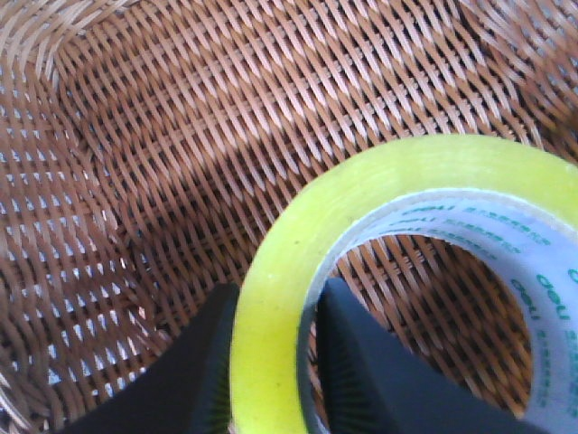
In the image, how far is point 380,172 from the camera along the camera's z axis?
9.8cm

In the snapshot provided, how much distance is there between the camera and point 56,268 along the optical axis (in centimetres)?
16.5

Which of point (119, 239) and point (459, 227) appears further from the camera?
point (119, 239)

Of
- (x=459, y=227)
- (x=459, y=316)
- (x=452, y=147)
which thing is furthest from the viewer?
(x=459, y=316)

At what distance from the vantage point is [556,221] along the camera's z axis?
100mm

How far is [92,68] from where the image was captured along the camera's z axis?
0.681 feet

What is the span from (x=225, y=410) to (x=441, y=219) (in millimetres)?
74

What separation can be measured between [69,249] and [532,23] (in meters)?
0.20

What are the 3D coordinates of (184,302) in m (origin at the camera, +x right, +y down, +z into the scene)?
(-0.044, 0.044, 0.190)

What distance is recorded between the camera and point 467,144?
99mm

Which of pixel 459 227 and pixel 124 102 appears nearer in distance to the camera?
pixel 459 227

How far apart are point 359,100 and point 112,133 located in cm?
11.1

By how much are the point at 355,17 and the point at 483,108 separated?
68 mm

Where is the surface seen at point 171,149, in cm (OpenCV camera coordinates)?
(-5.3, -2.2, 19.9)

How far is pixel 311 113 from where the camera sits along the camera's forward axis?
19.4cm

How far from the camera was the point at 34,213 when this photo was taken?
170 millimetres

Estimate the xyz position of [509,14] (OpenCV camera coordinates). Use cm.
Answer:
(8.6, -7.2, 17.6)

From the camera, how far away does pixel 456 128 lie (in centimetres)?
18.6

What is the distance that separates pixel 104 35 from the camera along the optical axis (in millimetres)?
208

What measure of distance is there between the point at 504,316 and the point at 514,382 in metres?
0.02

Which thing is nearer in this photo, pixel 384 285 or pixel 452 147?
pixel 452 147

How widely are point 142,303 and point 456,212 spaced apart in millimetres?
133

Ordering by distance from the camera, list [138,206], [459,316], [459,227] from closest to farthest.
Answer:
[459,227] → [459,316] → [138,206]
